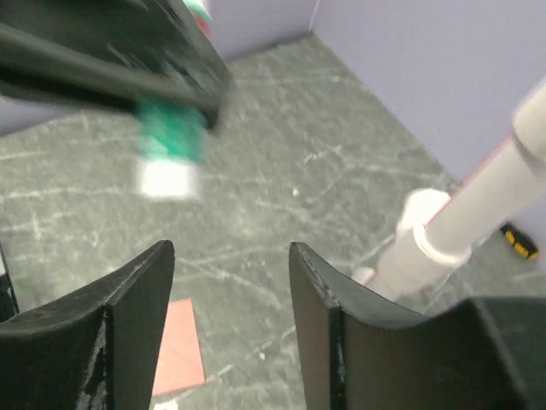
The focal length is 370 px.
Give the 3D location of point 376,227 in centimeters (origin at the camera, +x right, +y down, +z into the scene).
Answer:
(16.4, 3.6, 60.6)

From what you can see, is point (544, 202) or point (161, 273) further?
point (544, 202)

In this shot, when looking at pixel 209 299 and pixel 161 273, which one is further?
pixel 209 299

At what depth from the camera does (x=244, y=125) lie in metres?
0.674

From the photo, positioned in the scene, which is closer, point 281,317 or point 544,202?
point 281,317

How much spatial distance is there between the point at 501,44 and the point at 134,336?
2.011 ft

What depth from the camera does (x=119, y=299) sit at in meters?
0.087

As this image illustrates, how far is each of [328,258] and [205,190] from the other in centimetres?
22.0

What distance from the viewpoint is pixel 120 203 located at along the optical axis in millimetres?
563

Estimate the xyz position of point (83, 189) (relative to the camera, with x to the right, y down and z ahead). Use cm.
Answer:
(-30.2, -2.5, 56.6)

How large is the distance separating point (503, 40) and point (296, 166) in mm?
339

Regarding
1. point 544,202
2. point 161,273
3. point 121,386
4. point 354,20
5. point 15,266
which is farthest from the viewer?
point 354,20

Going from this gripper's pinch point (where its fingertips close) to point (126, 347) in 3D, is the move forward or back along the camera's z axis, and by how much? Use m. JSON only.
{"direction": "back", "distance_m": 0.057}

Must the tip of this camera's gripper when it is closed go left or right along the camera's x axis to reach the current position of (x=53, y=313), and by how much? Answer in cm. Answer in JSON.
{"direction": "left", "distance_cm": 3.0}

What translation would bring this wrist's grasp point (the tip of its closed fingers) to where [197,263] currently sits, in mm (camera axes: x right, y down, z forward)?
(-94, 67, 385)

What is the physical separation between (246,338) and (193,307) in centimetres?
8.4

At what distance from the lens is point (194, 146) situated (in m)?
0.112

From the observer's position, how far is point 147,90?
0.097 meters

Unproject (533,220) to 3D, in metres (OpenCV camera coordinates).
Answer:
(0.399, 0.024, 0.594)

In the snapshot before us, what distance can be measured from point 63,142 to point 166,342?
38.3cm

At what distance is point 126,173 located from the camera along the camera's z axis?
591 millimetres

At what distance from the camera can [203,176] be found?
0.608 meters

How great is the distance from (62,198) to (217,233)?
0.250m

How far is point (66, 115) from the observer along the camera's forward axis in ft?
2.070

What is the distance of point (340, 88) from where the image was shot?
2.477 ft

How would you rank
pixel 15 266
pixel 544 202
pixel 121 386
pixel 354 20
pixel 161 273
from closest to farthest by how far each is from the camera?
pixel 121 386 → pixel 161 273 → pixel 15 266 → pixel 544 202 → pixel 354 20

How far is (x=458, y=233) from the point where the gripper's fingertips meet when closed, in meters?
0.117
